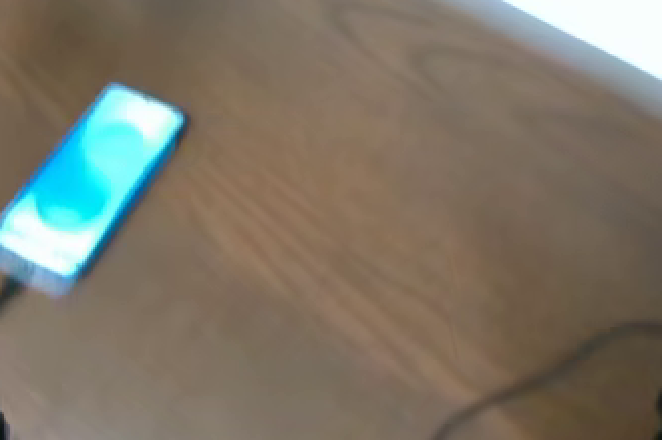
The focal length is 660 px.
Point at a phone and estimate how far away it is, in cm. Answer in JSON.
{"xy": [59, 220], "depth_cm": 47.3}
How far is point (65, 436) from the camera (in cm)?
40.8
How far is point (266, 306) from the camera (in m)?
0.46
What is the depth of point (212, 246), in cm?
47.7
